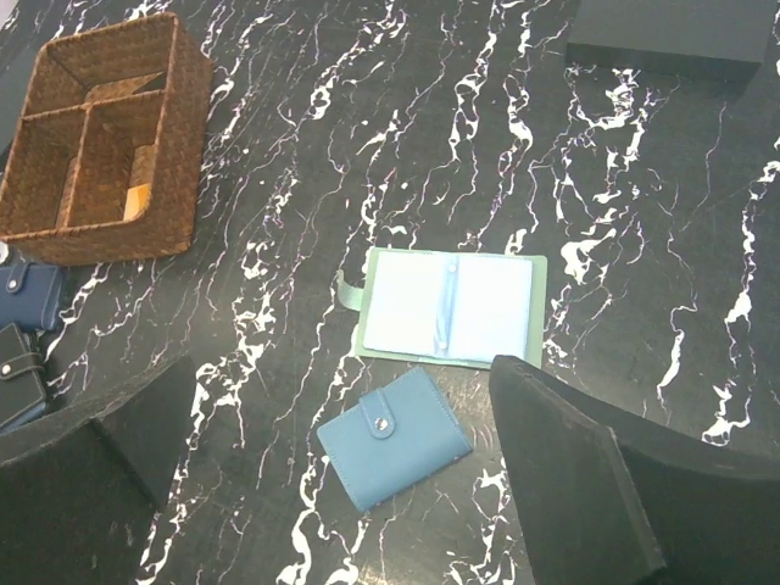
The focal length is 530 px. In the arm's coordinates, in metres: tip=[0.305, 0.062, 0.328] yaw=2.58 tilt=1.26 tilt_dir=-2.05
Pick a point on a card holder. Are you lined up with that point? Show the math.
Card holder: pixel (395, 435)
Going straight down, the gripper lands at: (442, 453)
Offset right in the image ≈ -0.037 m
Offset up in the image ≈ 0.015 m
Image right, in the arm's axes = (cos(yaw), sin(yaw)) = (cos(2.58), sin(2.58)) = (-0.846, 0.533)
Image up, in the arm's axes = (-sin(yaw), cos(yaw)) = (-0.533, -0.846)
Move = offset right × image right + offset up × image up = -0.037 × (-0.846, 0.533) + 0.015 × (-0.533, -0.846) = (0.023, -0.032) m
Target = tip + move = (0.305, 0.062) + (0.023, -0.032) = (0.328, 0.030) m
Length of the move = √(0.023² + (-0.032)²) = 0.039 m
Lined up (within 0.02 m)? 0.039 ≥ 0.02, so no
